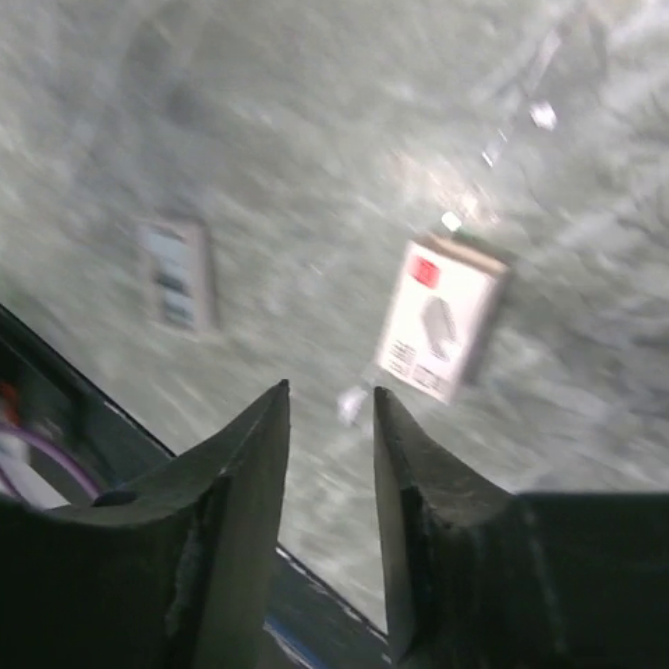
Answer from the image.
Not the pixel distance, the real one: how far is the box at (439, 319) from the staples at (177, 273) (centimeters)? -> around 13 centimeters
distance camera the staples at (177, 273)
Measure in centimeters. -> around 25 centimeters
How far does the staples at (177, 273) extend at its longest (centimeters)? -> around 6 centimeters
